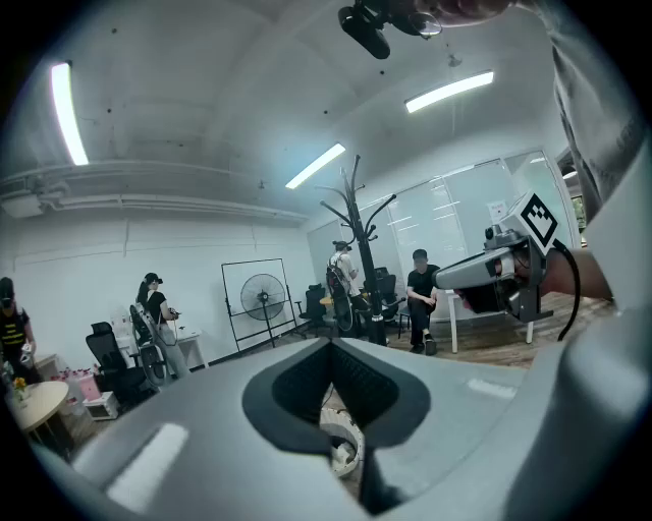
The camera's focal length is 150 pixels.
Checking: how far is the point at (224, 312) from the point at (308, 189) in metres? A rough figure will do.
3.3
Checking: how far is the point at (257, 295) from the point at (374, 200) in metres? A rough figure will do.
2.7
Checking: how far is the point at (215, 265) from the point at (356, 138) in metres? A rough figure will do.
3.5
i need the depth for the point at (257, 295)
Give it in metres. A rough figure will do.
2.4
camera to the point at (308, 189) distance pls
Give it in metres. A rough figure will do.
3.6
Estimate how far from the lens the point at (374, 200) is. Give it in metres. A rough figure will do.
2.7
